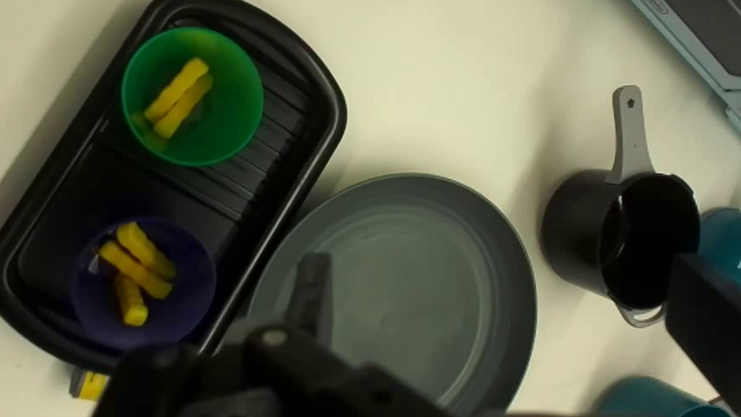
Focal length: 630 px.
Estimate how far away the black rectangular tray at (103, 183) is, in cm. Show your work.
Actual size: about 15.2 cm
Edges: (70, 125), (268, 256)
Size in pixels = sqrt((268 - 70)^2 + (256 - 125)^2) = 237 px
Distance = focal length * actual size / size in pixels = 630 * 15.2 / 237 = 40.4 cm
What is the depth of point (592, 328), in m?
0.60
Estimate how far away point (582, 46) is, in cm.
55.8
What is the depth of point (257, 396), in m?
0.11
